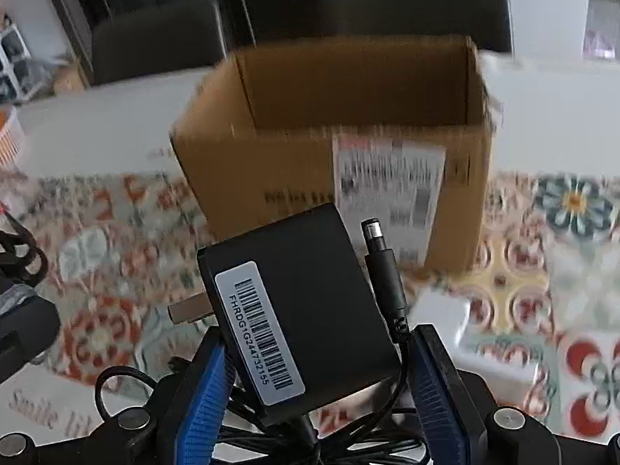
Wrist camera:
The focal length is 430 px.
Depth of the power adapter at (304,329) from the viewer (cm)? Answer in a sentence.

The depth of the power adapter at (304,329) is 10.9cm.

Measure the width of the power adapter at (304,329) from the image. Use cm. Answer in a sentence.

The physical width of the power adapter at (304,329) comes out to 4.0cm.

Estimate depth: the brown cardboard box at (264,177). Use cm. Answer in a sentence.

The brown cardboard box at (264,177) is at a depth of 32.0cm.

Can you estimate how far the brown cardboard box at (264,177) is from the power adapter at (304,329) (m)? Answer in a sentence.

As the crow flies, the power adapter at (304,329) to the brown cardboard box at (264,177) is 0.223m.

